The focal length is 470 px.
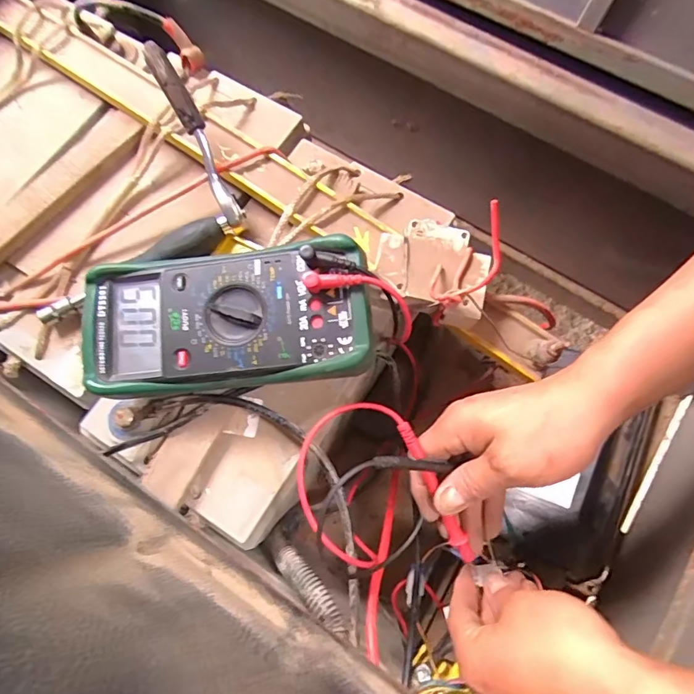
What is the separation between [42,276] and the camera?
1.327 ft

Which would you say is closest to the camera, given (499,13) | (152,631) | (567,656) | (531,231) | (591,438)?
(152,631)

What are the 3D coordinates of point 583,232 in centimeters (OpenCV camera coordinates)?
(30.6, -14.8, 61.1)

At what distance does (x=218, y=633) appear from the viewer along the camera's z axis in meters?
0.15

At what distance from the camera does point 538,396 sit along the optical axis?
0.967 ft

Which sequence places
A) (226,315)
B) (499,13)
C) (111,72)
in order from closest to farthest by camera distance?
(226,315), (499,13), (111,72)

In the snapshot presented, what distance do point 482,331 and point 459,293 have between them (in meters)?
0.05

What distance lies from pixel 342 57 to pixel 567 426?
383mm

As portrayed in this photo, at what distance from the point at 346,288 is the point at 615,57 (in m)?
0.26

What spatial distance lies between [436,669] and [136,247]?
17.04 inches

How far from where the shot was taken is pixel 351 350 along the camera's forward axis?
0.30 metres

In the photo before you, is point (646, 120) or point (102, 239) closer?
point (646, 120)

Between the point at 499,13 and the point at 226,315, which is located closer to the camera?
the point at 226,315

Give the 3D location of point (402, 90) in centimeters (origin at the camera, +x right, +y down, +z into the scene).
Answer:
(5.5, -25.2, 46.4)

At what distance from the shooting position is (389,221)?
416 mm

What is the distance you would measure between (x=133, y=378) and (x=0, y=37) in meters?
0.44

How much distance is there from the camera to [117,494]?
20.6 centimetres

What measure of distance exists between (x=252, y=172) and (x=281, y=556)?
313mm

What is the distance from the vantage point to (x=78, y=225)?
42.7 cm

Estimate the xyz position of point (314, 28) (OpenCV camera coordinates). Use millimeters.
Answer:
(-30, -292, 433)

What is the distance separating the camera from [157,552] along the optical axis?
183 millimetres

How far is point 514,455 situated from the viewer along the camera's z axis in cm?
28.5

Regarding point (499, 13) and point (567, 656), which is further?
point (499, 13)
